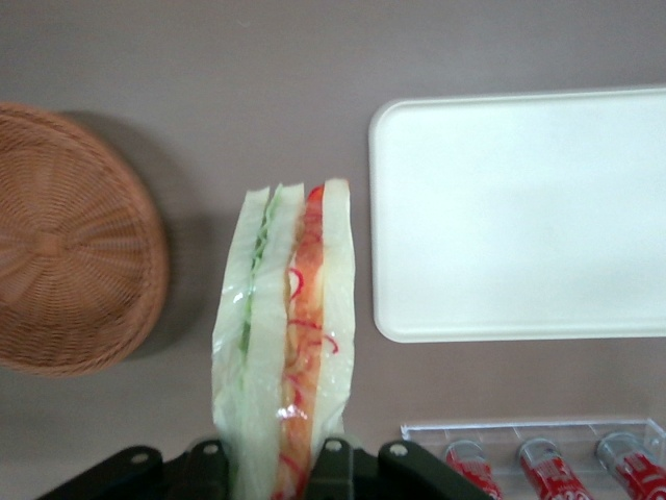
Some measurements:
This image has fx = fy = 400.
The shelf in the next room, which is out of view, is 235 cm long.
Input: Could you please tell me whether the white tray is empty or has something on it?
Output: It is empty
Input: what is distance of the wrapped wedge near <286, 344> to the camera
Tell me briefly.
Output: About 13.8 centimetres.
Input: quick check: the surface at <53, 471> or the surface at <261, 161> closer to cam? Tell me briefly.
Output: The surface at <261, 161> is the nearer one.
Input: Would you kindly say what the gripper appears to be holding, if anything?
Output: A wrapped sandwich
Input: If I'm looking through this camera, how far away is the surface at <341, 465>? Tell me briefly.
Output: Roughly 10.3 centimetres.
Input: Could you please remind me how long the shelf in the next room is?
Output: 235 cm
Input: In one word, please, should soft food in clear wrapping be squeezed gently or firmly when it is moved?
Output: Gently
